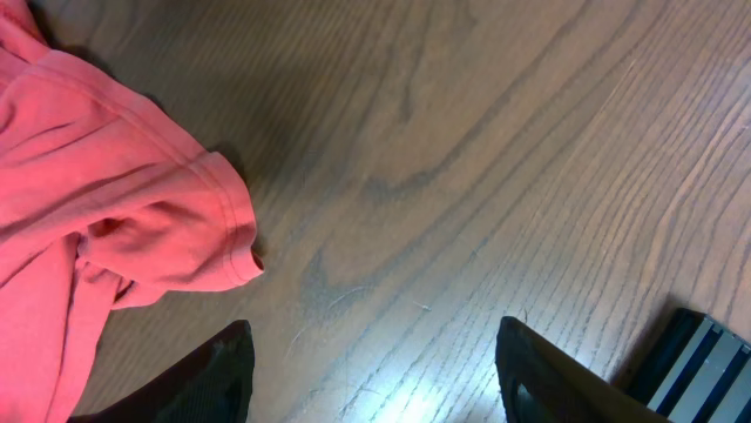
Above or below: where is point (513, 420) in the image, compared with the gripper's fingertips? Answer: below
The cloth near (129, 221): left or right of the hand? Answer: left
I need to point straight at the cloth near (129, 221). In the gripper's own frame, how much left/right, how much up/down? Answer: left: 14.4 centimetres, down: 2.8 centimetres
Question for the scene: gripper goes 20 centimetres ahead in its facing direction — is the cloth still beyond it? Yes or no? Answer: no
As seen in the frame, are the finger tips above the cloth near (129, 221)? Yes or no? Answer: no
